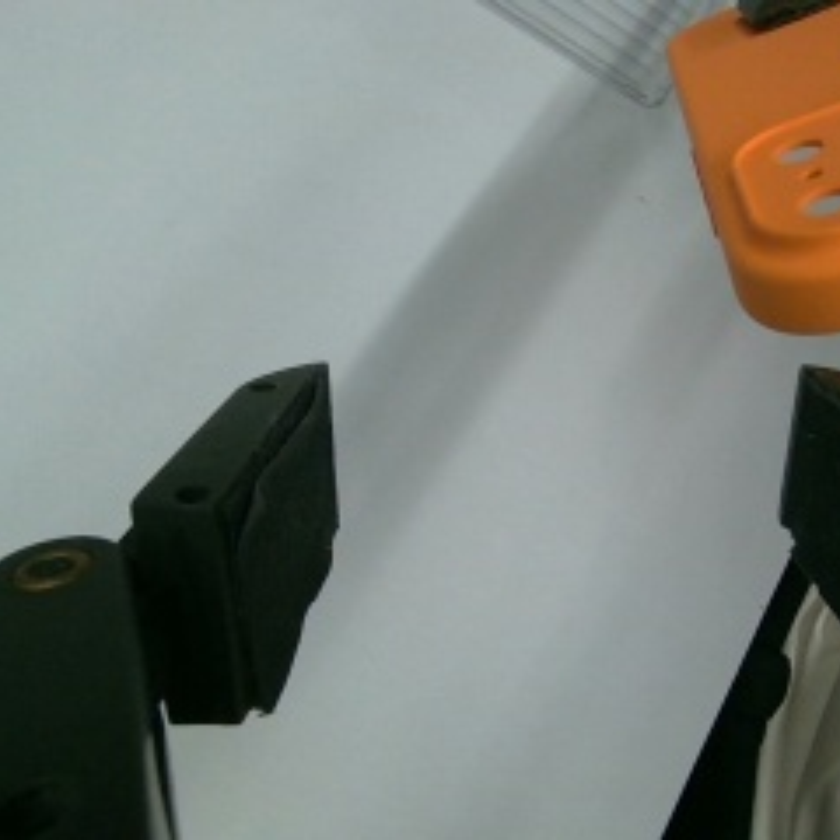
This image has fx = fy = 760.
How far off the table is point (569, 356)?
roughly 0.0 centimetres
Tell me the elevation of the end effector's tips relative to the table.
roughly 16.4 centimetres
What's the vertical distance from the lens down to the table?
roughly 26.8 centimetres
